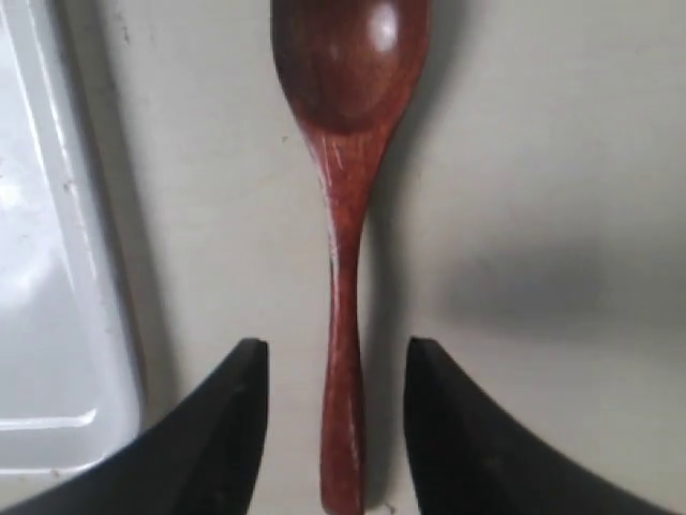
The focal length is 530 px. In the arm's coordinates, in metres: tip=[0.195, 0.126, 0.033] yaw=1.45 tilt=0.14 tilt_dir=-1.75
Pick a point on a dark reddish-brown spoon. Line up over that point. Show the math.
Dark reddish-brown spoon: at (345, 215)
Spot straight below the gripper: (353, 314)
Offset right in the picture ≈ -0.003 m
Offset up in the picture ≈ 0.028 m
Picture right, in the arm's axes = (cos(yaw), sin(yaw)) = (cos(1.45), sin(1.45)) = (0.121, 0.993)
Picture up, in the arm's axes = (-sin(yaw), cos(yaw)) = (-0.993, 0.121)
Move = offset right × picture right + offset up × picture up = -0.003 × (0.121, 0.993) + 0.028 × (-0.993, 0.121) = (-0.028, 0.000) m
Target = tip + move = (0.195, 0.126) + (-0.028, 0.000) = (0.167, 0.126) m
Distance to move = √((-0.028)² + 0.000²) = 0.028 m
Lined up before moving (within 0.02 m)? 0.028 ≥ 0.02, so no
